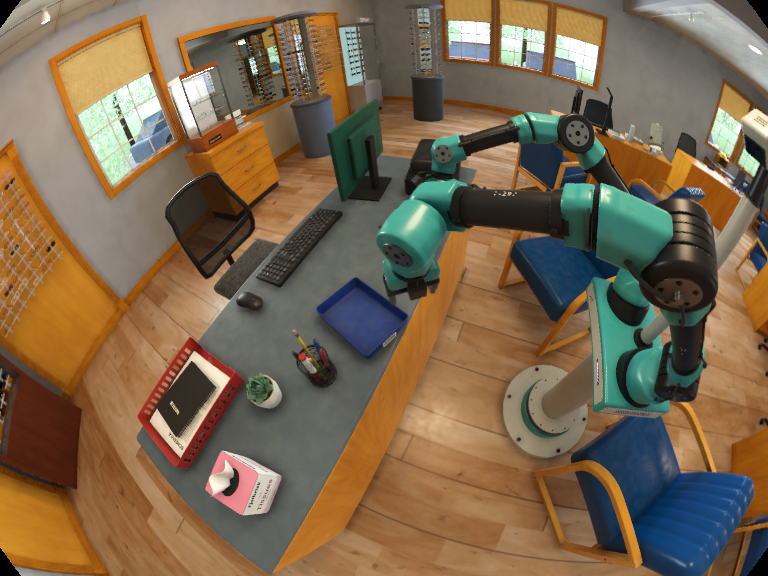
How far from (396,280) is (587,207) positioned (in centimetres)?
31.9

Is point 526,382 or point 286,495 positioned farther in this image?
point 526,382

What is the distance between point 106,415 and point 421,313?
267.8cm

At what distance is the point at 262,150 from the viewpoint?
260.2cm

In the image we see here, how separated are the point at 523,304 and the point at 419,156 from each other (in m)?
1.210

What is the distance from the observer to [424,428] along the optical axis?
51.74 inches

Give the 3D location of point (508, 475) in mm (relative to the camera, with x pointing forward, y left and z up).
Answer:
(1089, -628, -945)

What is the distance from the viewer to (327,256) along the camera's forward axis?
1016 millimetres

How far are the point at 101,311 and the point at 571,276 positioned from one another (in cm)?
384.8

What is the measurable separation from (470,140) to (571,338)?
4.825 feet

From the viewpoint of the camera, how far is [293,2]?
91.57 inches

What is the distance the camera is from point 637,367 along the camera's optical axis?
506 mm

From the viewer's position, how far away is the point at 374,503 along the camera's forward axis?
1081 millimetres

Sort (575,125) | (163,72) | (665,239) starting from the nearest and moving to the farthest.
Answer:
(665,239)
(575,125)
(163,72)

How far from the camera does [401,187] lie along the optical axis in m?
1.280

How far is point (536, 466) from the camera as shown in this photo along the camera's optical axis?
108.8 centimetres

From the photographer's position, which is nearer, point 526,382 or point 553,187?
point 526,382

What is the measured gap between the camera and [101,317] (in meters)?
1.762

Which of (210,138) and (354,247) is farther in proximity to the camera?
(210,138)

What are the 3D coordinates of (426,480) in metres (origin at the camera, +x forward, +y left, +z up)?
(1.137, -0.209, -0.946)

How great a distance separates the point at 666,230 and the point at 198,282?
2.817 meters

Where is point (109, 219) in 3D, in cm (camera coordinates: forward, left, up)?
(167.0, 259.6, 64.8)

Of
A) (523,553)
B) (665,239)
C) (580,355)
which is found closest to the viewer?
(665,239)
